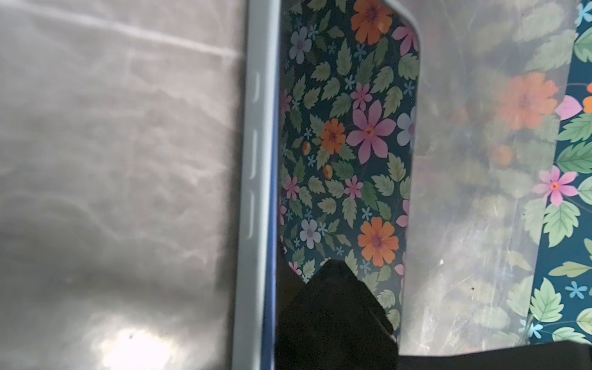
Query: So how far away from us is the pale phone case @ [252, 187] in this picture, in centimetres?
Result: about 8.7 cm
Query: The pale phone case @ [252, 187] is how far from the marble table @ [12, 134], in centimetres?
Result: about 4.7 cm
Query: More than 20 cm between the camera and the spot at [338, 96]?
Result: no
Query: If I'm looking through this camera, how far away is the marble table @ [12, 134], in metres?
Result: about 0.055 m
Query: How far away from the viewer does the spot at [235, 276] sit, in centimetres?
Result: about 9.0 cm
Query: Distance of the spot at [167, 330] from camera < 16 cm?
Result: yes
